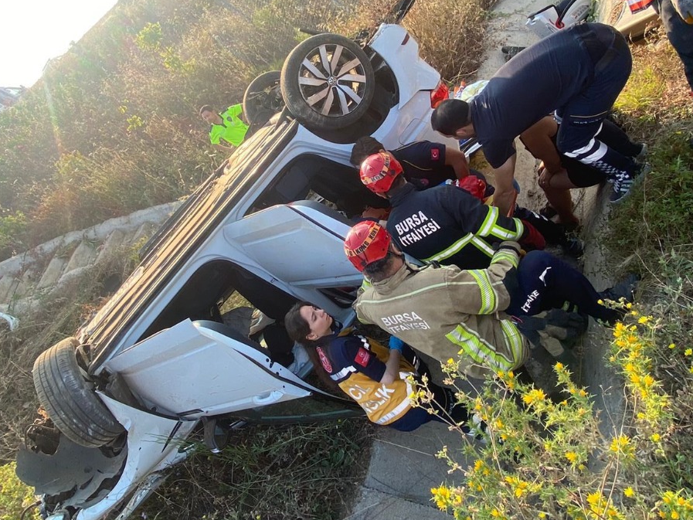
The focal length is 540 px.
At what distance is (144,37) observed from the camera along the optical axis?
9795mm

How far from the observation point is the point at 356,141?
10.6 ft

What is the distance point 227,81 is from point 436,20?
365 centimetres

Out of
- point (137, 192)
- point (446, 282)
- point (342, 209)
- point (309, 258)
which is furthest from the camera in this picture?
point (137, 192)

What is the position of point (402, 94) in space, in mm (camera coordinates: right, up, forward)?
(367, 1093, 3445)

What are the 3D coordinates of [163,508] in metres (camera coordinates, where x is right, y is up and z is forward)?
(-1.15, -1.53, 3.59)

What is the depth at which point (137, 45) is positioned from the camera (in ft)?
36.4

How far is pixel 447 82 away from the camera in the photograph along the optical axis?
5.14 m

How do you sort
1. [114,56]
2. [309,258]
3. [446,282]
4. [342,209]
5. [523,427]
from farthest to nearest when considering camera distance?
[114,56] > [342,209] > [309,258] > [446,282] > [523,427]

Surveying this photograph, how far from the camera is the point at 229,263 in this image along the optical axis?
300 cm

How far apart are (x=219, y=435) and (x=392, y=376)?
1309mm

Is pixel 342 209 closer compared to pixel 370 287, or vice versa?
pixel 370 287

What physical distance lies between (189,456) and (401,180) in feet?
7.40

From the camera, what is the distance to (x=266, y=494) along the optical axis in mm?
3271

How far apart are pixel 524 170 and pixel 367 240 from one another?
7.49 feet

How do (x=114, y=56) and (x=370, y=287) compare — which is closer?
(x=370, y=287)

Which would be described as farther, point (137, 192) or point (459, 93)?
point (137, 192)

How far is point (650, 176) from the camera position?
2812mm

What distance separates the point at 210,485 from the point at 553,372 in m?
2.18

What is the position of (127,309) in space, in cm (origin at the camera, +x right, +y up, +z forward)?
(-117, -25, 293)

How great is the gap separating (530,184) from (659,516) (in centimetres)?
264

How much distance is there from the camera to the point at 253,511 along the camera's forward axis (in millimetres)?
3189

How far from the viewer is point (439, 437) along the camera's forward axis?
311 cm
